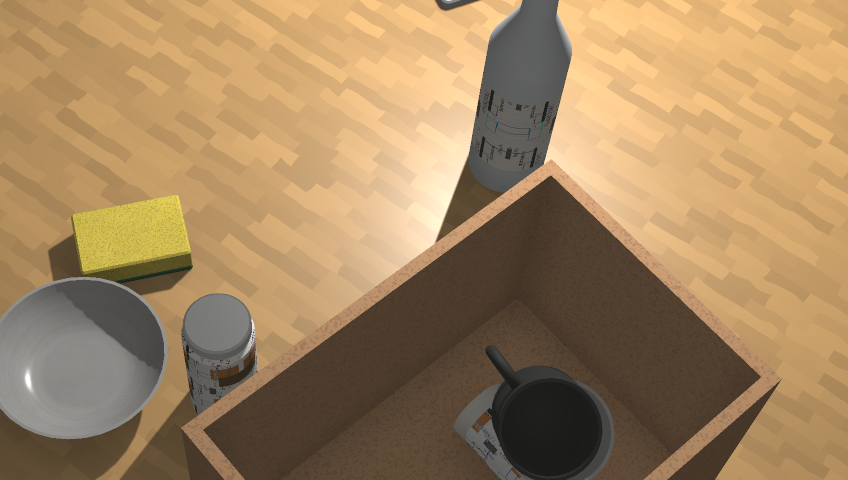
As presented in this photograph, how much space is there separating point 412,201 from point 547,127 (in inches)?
6.28

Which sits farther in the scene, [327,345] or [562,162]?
[562,162]

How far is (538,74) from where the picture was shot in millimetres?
1307

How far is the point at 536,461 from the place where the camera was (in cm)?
123.1

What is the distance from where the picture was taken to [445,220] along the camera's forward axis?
1449mm

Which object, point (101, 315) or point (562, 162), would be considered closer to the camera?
point (101, 315)

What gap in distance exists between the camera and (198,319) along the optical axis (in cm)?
121.0

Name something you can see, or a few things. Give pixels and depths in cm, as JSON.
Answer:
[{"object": "mug", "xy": [544, 421], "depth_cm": 124.7}, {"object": "jar", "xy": [217, 348], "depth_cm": 119.8}]

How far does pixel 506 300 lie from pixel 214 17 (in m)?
0.45

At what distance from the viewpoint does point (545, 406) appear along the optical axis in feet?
4.09

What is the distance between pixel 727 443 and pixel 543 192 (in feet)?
0.84

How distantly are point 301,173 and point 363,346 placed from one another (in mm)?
314

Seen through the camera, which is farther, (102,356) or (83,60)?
(83,60)

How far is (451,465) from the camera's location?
1.32m

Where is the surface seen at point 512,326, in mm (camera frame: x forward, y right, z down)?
(1392, 84, 82)

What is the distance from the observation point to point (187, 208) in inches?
56.50

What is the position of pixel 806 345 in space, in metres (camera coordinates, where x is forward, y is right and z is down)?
(1.408, 0.365, 0.101)

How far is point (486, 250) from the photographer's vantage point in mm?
1244
